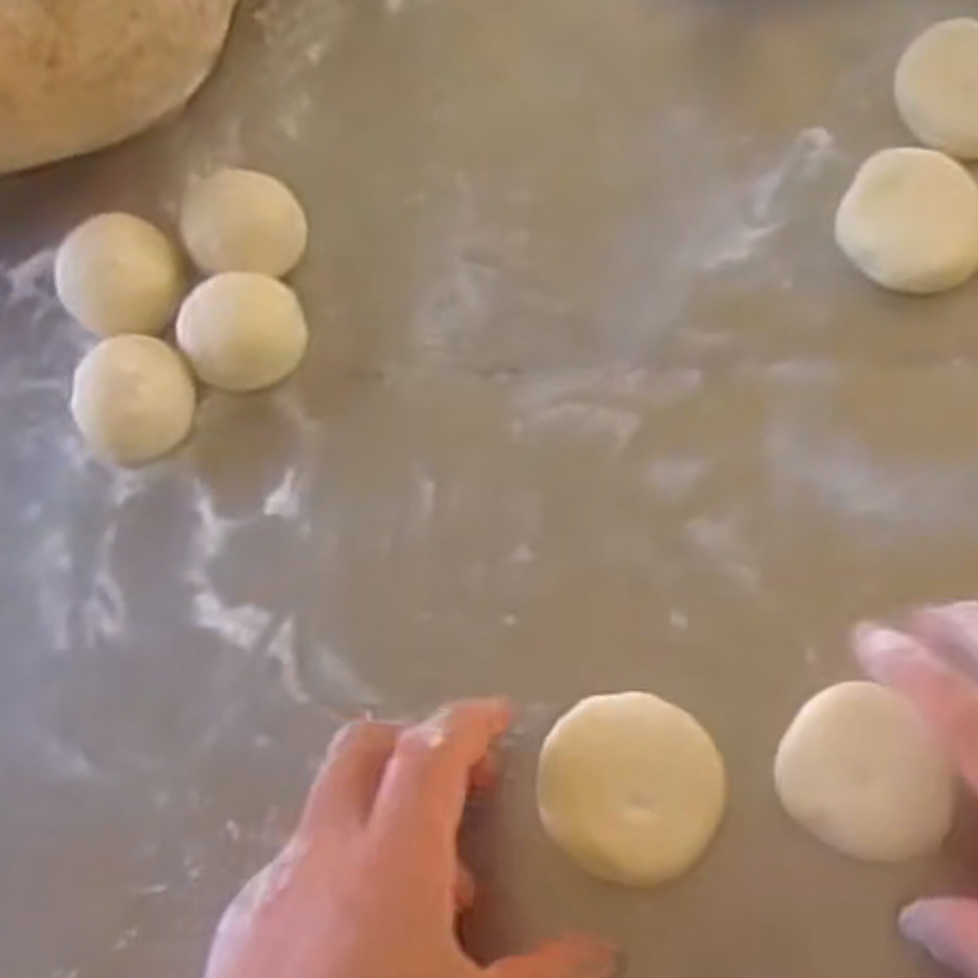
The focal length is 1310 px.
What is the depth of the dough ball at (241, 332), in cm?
50.3
